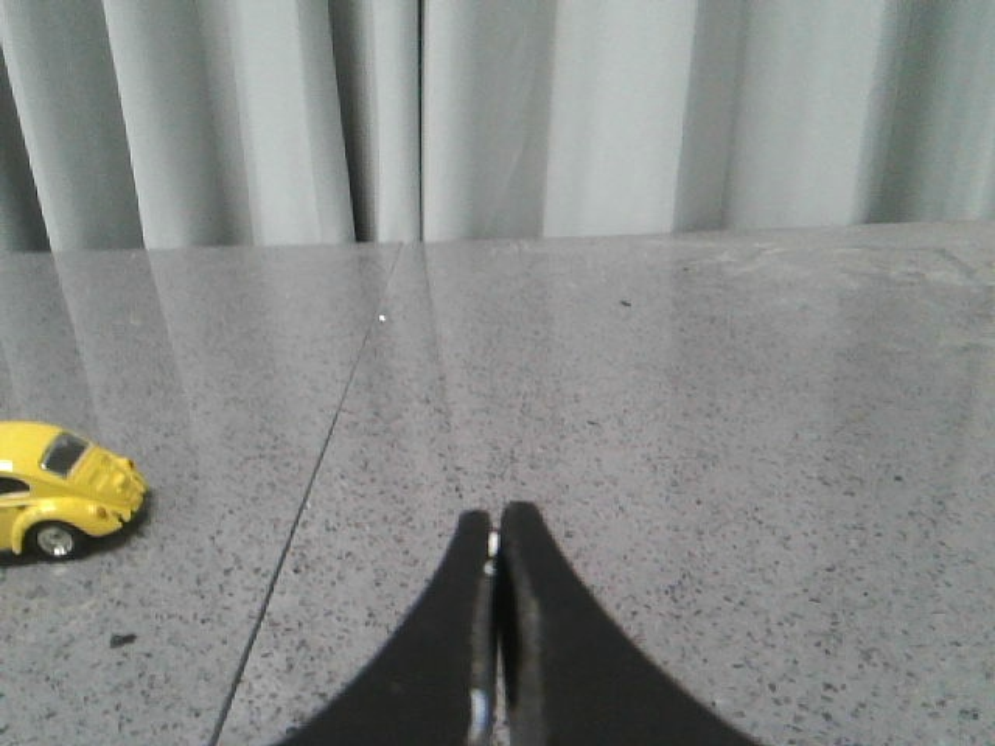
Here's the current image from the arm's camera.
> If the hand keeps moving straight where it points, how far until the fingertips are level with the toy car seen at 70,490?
about 14.1 centimetres
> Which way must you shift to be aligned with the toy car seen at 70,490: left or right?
left
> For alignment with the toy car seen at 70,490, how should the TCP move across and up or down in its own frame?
left: 15.4 centimetres, down: 7.0 centimetres
